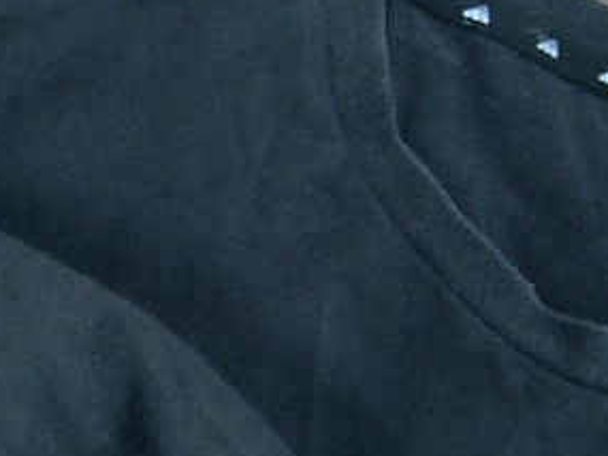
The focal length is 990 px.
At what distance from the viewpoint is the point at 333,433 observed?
0.25 meters

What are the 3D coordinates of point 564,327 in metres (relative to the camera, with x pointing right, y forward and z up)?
(0.068, 0.263, -0.026)

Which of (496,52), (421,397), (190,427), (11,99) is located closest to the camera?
(190,427)

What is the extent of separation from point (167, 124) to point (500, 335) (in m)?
0.10

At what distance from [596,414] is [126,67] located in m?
0.15

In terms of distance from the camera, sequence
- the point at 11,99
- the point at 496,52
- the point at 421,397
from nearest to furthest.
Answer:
1. the point at 11,99
2. the point at 421,397
3. the point at 496,52

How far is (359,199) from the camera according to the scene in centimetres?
25.3

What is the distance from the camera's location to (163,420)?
0.656ft

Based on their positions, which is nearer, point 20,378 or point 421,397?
point 20,378

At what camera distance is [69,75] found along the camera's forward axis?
0.775ft

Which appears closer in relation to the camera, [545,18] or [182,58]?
[182,58]

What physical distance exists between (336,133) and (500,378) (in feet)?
0.25

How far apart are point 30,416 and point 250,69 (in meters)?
0.10

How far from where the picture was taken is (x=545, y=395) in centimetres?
26.2

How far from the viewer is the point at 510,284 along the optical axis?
26.0 centimetres

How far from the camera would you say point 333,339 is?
24.8cm

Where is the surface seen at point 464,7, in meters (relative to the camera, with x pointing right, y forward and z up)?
(0.042, 0.268, 0.059)

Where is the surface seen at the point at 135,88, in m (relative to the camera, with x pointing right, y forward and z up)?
(-0.041, 0.240, 0.034)

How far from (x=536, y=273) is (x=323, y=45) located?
0.275 feet

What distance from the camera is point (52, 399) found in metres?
0.20

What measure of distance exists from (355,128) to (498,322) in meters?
0.06

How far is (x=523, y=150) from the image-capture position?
10.70 inches

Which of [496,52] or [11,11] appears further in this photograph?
[496,52]
